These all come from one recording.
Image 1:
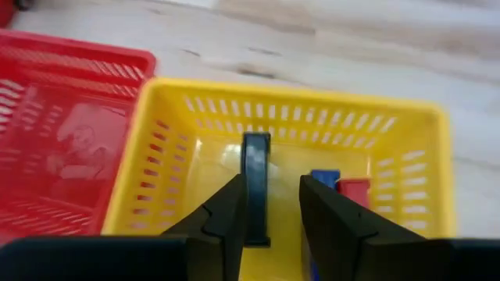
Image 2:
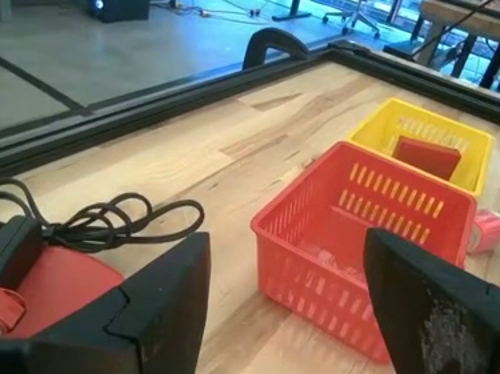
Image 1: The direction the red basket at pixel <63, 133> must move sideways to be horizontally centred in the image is right.
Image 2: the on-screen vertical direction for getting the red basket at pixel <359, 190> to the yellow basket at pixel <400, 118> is up
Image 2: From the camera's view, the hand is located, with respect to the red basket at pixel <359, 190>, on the left.
